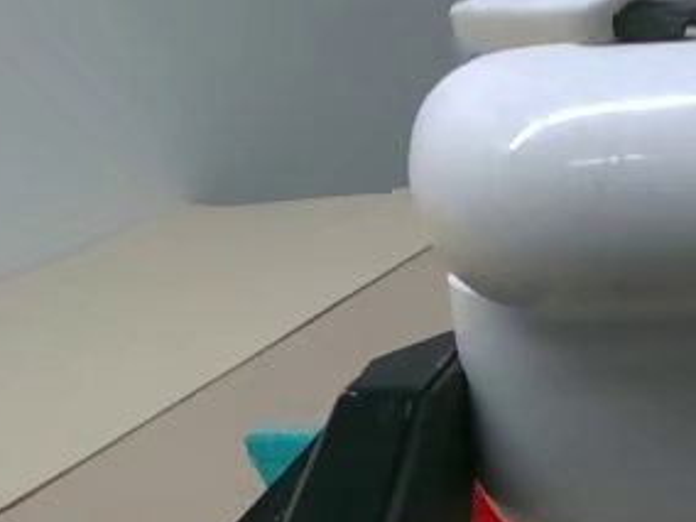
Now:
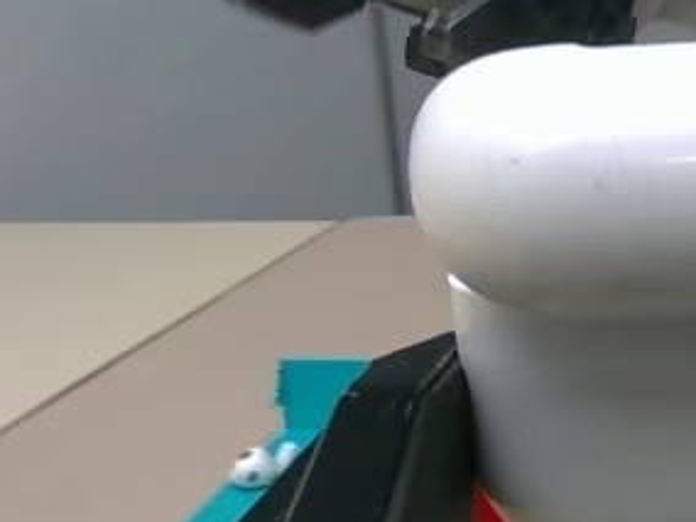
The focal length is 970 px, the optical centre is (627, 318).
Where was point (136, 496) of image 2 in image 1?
hidden
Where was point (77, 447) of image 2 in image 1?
[308, 362]
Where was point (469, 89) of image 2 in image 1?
on the gripper
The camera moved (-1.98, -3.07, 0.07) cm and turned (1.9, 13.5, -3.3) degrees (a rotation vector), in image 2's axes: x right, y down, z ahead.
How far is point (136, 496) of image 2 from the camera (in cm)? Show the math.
Same point in image 1: hidden, so can't triangulate
Estimated depth ≈ 35.0 cm
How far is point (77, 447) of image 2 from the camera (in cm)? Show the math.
Same point in image 1: (308, 362)
Lens distortion: too large to triangulate
Estimated depth ≈ 39.4 cm
